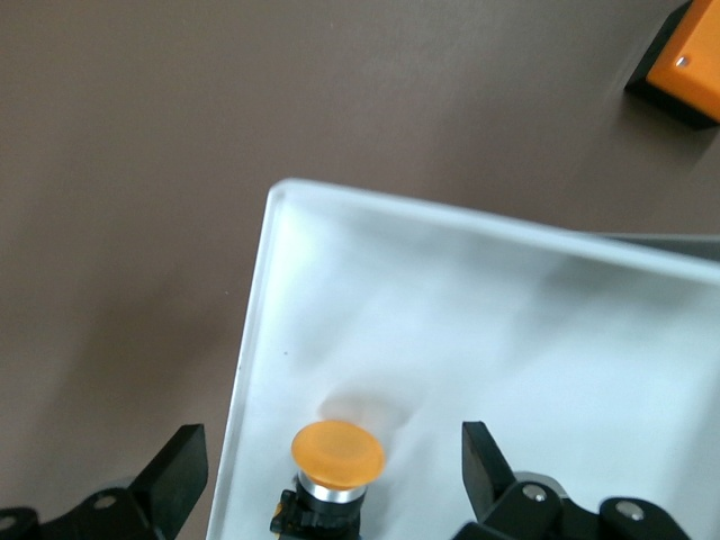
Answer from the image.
Prompt: Which is the more faraway one, the spot at (x=29, y=464) or the button at (x=339, y=456)?
Response: The spot at (x=29, y=464), it's more distant.

Prompt: In this picture, how far from the camera is the spot at (x=398, y=47)?
Response: Looks like 372 millimeters.

Prompt: Is the spot at (x=438, y=377) more remote from the camera than the spot at (x=568, y=232)?
Response: No

Prompt: The spot at (x=514, y=83): less than 200 millimeters from camera?
Response: No

Prompt: In the actual world, the button at (x=339, y=456) is how far from the spot at (x=90, y=102)?
Response: About 390 millimeters apart.

Prompt: Work out how far the spot at (x=90, y=102) is from the camera's viewpoint.
Response: Around 387 millimeters.

Prompt: How far back from the lens is the spot at (x=90, y=152)?
Response: It's 393 millimeters away.

Prompt: Estimate the real-world distance between the spot at (x=398, y=47) and the spot at (x=438, y=377).
Response: It comes to 299 millimeters.

